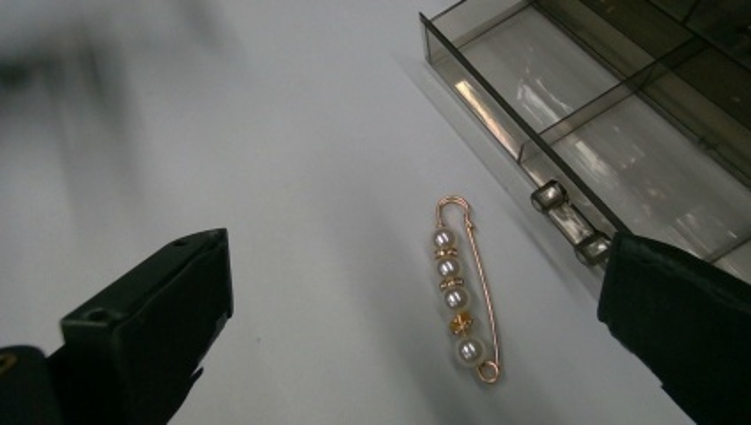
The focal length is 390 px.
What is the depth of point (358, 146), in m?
0.19
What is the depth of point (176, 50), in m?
0.25
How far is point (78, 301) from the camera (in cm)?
19.0
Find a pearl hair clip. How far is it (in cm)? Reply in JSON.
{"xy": [470, 349], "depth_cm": 14.1}
